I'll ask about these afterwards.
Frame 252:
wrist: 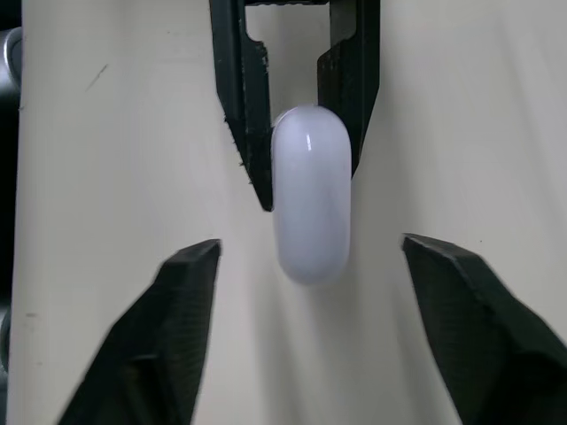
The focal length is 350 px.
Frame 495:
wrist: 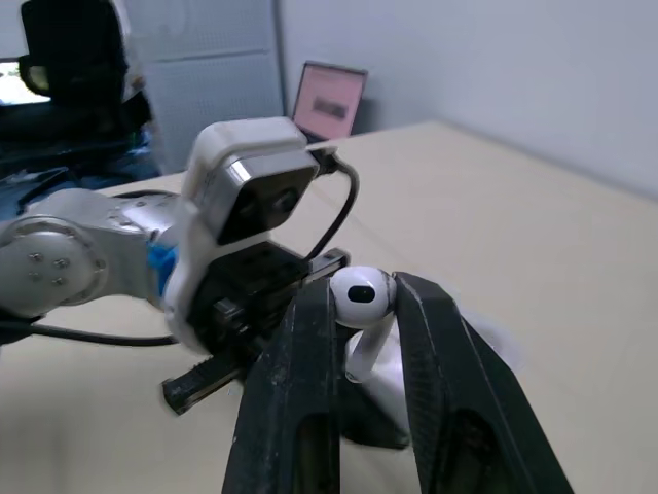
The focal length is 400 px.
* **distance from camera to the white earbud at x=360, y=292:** 9.5 cm
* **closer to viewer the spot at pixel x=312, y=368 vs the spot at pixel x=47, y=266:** The spot at pixel x=312, y=368
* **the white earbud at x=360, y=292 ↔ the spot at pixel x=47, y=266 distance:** 19.8 cm
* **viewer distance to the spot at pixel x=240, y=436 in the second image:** 6.0 cm
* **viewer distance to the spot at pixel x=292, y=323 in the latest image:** 7.6 cm
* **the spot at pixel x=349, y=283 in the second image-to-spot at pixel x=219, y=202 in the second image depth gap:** 5.7 cm
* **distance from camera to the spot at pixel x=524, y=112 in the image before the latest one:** 19.8 cm
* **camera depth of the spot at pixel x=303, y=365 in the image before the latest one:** 17.1 cm
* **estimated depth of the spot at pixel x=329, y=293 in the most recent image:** 8.6 cm
